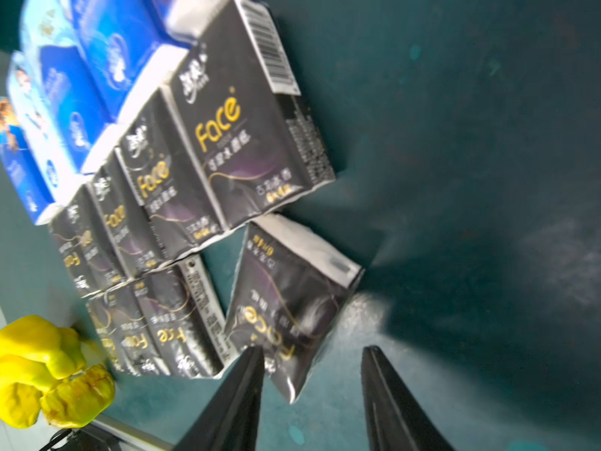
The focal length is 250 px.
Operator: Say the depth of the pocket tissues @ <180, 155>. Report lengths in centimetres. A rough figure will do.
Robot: 11 cm
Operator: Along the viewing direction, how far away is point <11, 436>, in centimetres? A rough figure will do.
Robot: 54 cm
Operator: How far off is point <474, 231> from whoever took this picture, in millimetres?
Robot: 80 mm
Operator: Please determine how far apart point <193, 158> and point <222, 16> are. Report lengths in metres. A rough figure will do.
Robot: 0.05 m
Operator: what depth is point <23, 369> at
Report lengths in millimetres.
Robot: 251 mm
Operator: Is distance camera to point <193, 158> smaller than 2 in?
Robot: No
